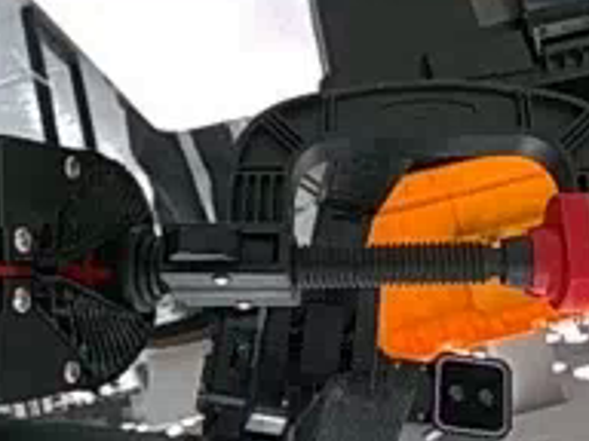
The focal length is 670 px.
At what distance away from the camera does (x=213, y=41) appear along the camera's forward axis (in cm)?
61.8

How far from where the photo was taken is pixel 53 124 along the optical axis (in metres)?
1.788

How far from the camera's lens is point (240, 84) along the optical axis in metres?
0.725

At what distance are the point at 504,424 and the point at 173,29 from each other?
0.417 metres

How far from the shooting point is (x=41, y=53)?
182.2 centimetres

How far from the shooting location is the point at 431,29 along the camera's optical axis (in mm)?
479

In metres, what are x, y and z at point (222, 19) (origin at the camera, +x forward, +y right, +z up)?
(0.586, -0.059, 0.169)

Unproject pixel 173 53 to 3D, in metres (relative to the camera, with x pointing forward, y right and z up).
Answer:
(0.624, -0.106, 0.149)

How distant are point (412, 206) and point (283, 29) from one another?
8.26 inches

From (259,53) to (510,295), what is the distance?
1.119 ft

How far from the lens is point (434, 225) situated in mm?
666

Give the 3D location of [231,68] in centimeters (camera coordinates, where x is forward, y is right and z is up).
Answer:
(68.2, -6.0, 14.9)

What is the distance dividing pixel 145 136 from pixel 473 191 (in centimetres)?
180.2

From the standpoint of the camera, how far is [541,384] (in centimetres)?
667.1

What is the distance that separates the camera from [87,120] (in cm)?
211.1

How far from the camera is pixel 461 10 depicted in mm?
480
